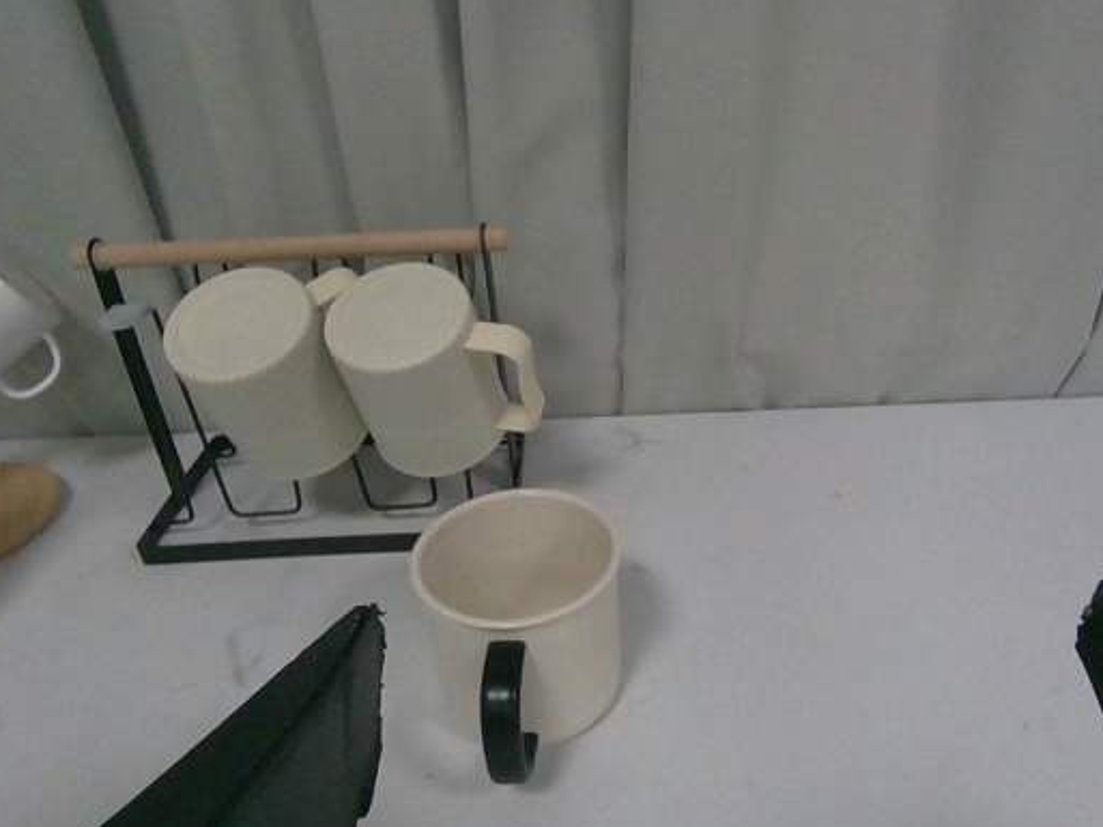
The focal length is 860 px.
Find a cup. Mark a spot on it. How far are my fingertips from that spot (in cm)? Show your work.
Where the fingertips would meet: pixel (696, 610), depth ≈ 10.0 cm
Cup: pixel (514, 570), depth ≈ 44.6 cm
Forward = object depth - fingertip depth = 44.6 - 10.0 = 34.6 cm
Right of the fingertips ≈ -6.7 cm
Down from the fingertips ≈ 5.7 cm
Straight-line distance = √(forward² + right² + down²) = √(34.6² + (-6.7)² + 5.7²) = 35.7 cm
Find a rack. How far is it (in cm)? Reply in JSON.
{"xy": [471, 248], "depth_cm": 47.8}
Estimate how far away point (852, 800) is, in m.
0.366
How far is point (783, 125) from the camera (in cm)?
50.8
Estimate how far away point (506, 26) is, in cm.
46.6
